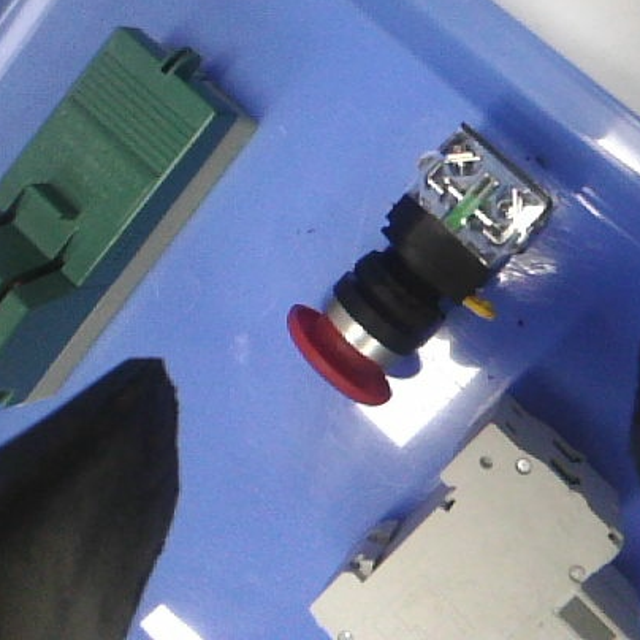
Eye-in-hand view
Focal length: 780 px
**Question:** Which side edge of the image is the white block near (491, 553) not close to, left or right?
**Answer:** left

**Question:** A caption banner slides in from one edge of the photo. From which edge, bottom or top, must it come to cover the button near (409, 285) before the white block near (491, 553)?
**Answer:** top

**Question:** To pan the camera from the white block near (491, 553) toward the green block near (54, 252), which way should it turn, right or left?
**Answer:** left

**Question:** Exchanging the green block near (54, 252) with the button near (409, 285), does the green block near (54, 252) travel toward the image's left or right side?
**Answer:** right

